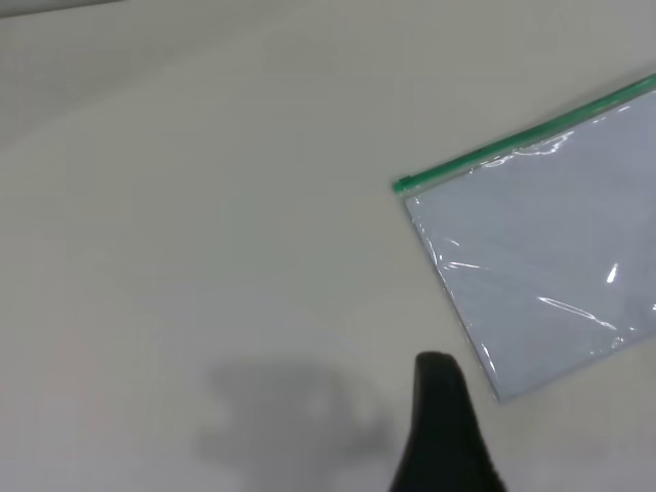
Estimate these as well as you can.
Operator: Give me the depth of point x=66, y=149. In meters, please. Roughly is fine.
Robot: Point x=66, y=149 sits about 0.63 m away.
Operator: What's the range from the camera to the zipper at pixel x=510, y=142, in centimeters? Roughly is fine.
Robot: It's 64 cm away.
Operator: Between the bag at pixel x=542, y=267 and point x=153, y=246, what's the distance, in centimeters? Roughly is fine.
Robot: They're about 38 cm apart.
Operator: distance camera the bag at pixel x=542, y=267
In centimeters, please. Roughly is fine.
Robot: Looks like 62 cm.
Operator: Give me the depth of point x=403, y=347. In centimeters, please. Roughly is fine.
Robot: I'd estimate 60 cm.
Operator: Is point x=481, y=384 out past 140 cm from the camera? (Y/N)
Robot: N.
